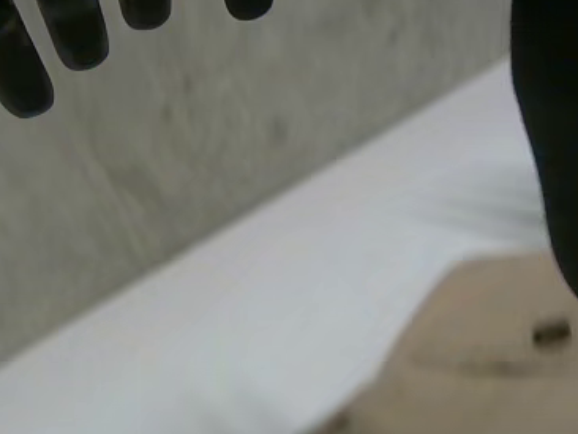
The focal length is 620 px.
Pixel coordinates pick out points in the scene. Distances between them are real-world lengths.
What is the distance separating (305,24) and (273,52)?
0.053 meters

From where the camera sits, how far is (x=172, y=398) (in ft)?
1.357

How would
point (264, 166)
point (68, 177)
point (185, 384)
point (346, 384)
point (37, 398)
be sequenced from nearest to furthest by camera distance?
point (346, 384), point (185, 384), point (37, 398), point (68, 177), point (264, 166)

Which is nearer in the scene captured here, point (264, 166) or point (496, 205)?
point (496, 205)

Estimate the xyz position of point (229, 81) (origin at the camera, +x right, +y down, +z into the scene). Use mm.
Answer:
(-67, -152, 700)

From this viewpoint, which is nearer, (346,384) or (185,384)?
(346,384)

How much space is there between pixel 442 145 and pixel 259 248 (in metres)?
0.214

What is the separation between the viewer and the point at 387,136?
0.744 metres

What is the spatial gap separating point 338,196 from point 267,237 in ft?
0.282

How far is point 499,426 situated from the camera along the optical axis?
29.0cm

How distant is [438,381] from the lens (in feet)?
1.084

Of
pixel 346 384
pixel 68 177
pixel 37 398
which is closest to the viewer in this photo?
pixel 346 384

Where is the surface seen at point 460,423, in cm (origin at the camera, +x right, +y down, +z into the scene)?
(8.3, 10.0, 29.9)

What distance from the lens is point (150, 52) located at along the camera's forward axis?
0.652 meters

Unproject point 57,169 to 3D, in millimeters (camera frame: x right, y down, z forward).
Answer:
(-237, -48, 625)

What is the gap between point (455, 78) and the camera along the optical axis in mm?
847

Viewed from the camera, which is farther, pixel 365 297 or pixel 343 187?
pixel 343 187

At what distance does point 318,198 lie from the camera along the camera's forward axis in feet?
2.125

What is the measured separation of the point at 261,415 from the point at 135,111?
15.74 inches

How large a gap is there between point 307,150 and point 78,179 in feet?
0.898

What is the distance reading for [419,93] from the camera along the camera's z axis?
2.710 feet

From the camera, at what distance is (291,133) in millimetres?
748

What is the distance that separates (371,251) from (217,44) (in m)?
0.326
